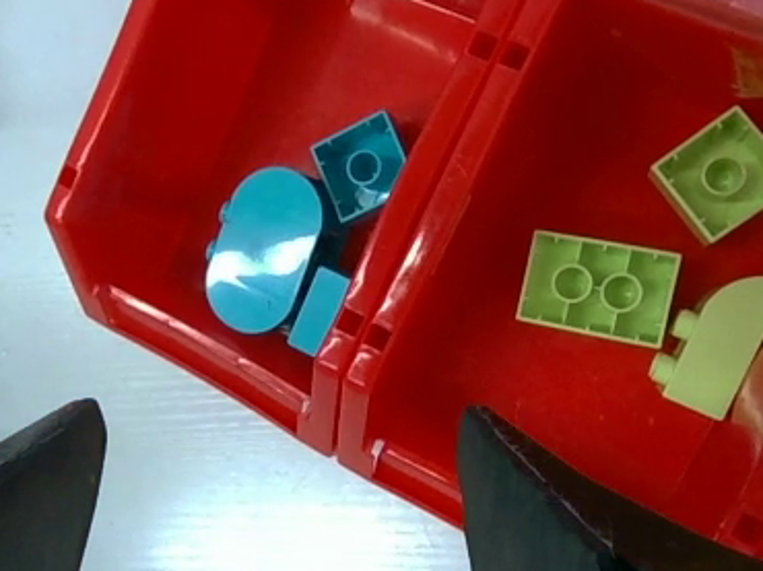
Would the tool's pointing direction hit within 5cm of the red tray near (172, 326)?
No.
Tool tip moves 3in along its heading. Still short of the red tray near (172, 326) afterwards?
Yes.
